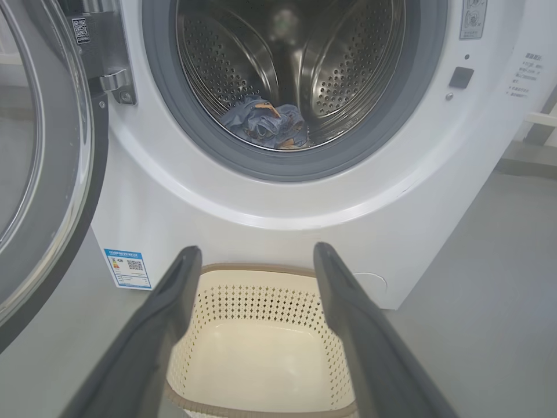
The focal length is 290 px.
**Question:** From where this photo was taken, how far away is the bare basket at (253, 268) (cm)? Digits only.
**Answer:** 45.2

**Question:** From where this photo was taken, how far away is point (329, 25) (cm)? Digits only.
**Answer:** 51.4

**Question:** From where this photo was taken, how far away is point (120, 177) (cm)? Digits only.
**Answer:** 35.6

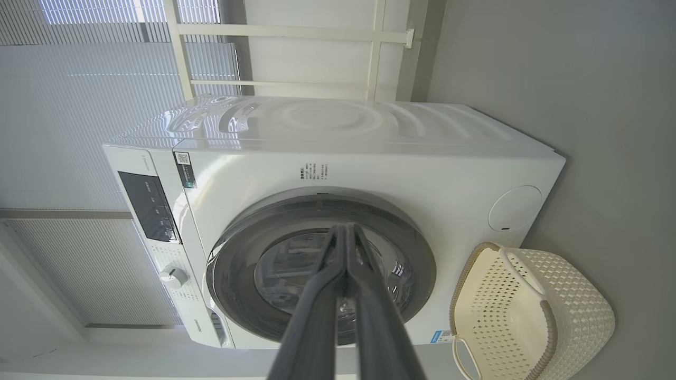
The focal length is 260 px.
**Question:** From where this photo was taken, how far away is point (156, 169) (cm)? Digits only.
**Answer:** 39.6

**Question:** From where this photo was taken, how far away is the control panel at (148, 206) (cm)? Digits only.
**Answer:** 43.4

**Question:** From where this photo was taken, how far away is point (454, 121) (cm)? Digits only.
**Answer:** 54.9

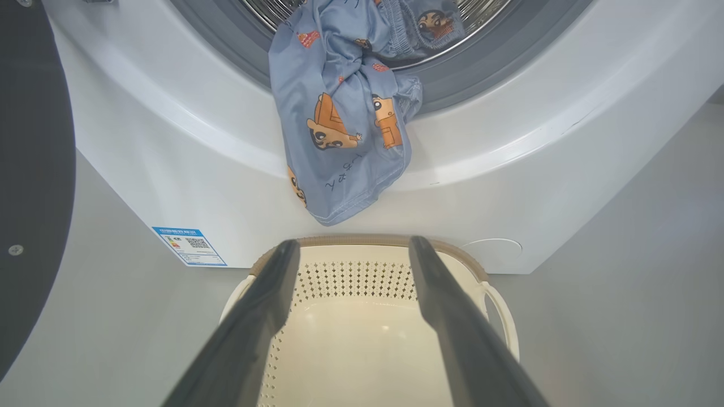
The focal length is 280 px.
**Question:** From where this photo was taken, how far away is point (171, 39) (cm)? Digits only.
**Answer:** 20.2

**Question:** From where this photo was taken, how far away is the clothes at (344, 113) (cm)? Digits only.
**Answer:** 22.9

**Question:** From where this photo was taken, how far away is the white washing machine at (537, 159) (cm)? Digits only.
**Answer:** 23.9

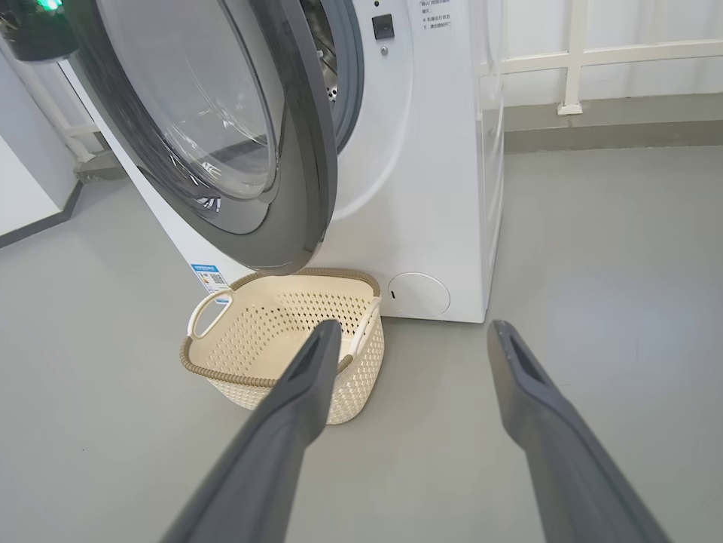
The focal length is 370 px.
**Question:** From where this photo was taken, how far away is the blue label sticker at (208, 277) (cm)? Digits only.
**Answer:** 72.5

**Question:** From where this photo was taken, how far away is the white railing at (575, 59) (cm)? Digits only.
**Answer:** 87.4

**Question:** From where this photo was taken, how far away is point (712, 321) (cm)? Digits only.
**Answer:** 47.1

